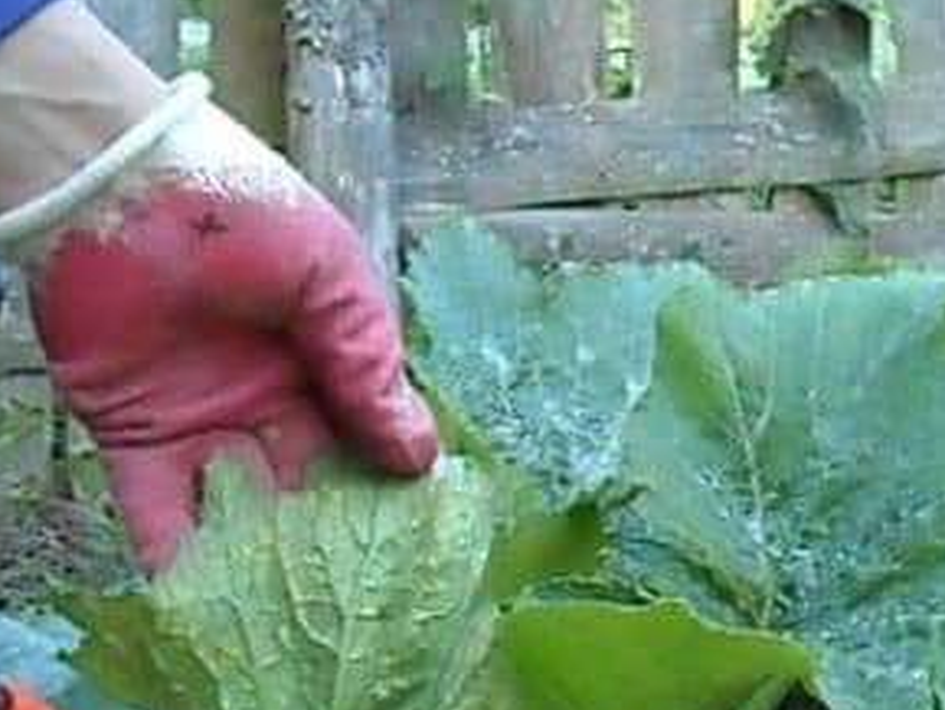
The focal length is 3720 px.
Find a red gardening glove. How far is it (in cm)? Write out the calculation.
Location: (210, 315)
Endpoints: (93, 165), (400, 472)
Size in pixels = √((400 − 93)² + (472 − 165)²) = 434 px
Real size ≈ 16.3 cm
Distance from the camera = focal length × real size ÷ size in pixels = 3720 × 16.3 ÷ 434 = 139.7 cm
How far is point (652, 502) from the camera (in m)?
1.442
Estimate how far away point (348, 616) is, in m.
1.310
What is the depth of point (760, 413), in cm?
147.7
